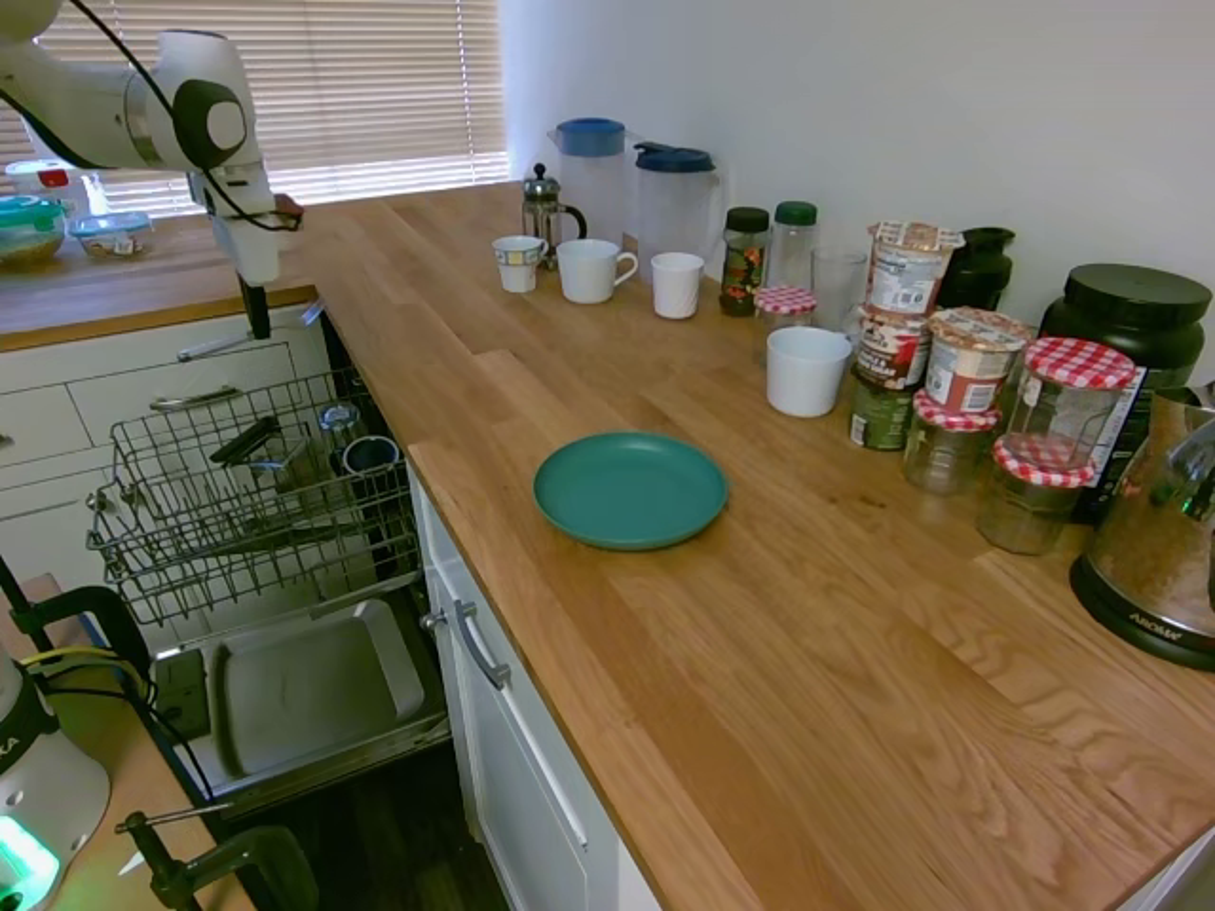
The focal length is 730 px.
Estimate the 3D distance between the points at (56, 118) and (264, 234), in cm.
20.5
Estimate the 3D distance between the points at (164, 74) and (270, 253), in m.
0.20
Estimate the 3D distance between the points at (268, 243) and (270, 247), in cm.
0.5
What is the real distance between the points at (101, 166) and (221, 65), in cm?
16.4
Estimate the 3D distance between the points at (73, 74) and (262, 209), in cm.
19.9
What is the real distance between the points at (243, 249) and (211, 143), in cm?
11.9
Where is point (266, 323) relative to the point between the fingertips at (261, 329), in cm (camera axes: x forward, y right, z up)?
-1.1, 1.3, 0.6
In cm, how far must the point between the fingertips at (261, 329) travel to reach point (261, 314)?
3.0
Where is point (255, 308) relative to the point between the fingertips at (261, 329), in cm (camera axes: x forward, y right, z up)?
-3.2, 0.8, 2.2
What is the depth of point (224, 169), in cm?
83.0
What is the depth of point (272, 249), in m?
0.85
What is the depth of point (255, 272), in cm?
84.5
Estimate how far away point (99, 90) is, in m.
0.71
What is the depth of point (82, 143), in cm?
73.1
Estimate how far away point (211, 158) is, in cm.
75.9
